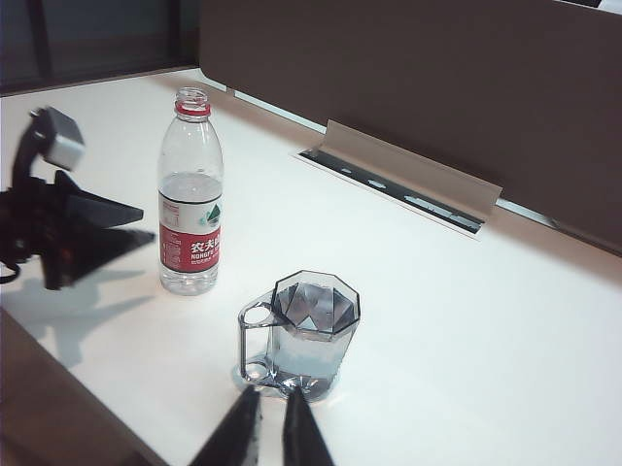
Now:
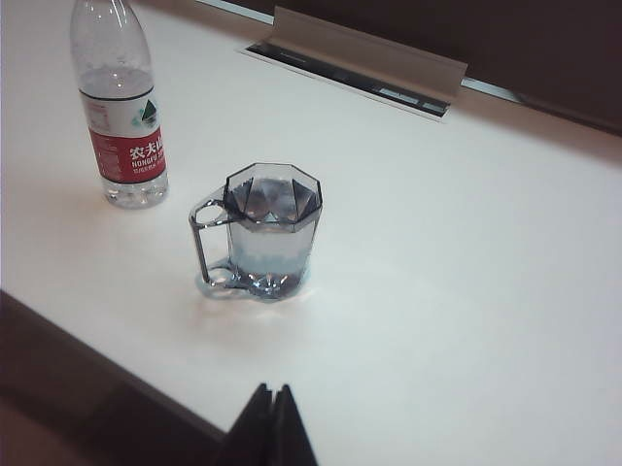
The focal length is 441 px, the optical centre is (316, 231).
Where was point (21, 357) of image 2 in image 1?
[38, 418]
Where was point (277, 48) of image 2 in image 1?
[327, 155]
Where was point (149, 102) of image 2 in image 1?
[216, 206]
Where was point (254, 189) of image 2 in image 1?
[297, 293]
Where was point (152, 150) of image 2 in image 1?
[210, 246]
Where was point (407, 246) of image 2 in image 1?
[436, 361]
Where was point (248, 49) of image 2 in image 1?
[300, 154]
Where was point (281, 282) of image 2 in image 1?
[311, 384]
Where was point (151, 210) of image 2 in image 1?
[199, 297]
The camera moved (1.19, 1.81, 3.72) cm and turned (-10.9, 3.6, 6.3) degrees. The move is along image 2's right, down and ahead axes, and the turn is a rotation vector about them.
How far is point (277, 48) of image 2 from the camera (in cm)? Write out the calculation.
Match in image 1: (327, 155)
Lens distortion: small
Without the rotation = (327, 155) rotated by (10.9, -3.6, -6.3) degrees = (285, 65)
Disparity in y = 65 - 48 = 17 px
Pixels from centre = 65 - 231 = -166 px
Depth = (focal length * move down - pixels from centre * move ahead) / disparity = (441 * 1.81 - (-166) * 3.72) / 17 = (798.21 - (-617.52)) / 17 = 1415.73 / 17 = 83.3 cm
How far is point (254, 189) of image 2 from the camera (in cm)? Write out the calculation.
Match in image 1: (297, 293)
Lens distortion: small
Without the rotation = (297, 293) rotated by (10.9, -3.6, -6.3) degrees = (272, 212)
Disparity in y = 212 - 189 = 23 px
Pixels from centre = 212 - 231 = -19 px
Depth = (focal length * move down - pixels from centre * move ahead) / disparity = (441 * 1.81 - (-19) * 3.72) / 23 = (798.21 - (-70.68)) / 23 = 868.89 / 23 = 37.8 cm
